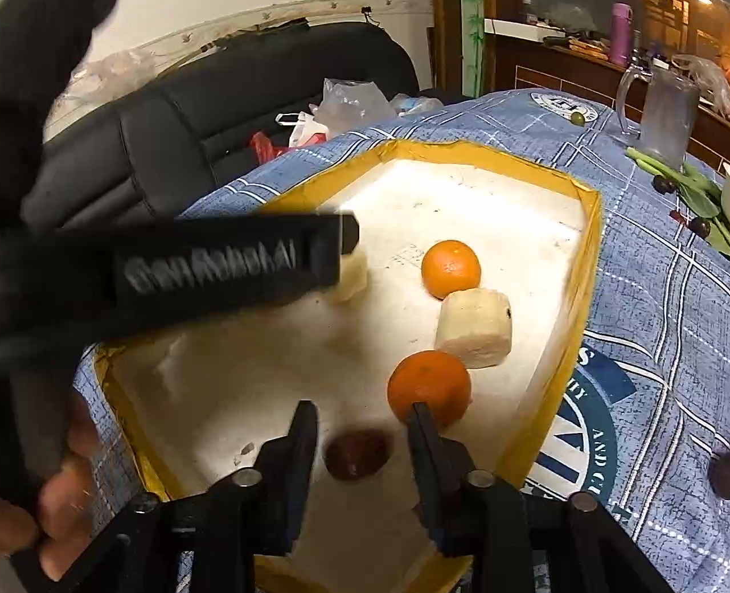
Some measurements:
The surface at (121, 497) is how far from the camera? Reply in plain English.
It's roughly 12.1 cm from the lens.
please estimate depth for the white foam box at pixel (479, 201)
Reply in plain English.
Looks like 26.9 cm.
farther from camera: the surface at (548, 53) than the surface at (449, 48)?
No.
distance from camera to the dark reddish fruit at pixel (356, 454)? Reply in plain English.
13.6 cm, roughly.
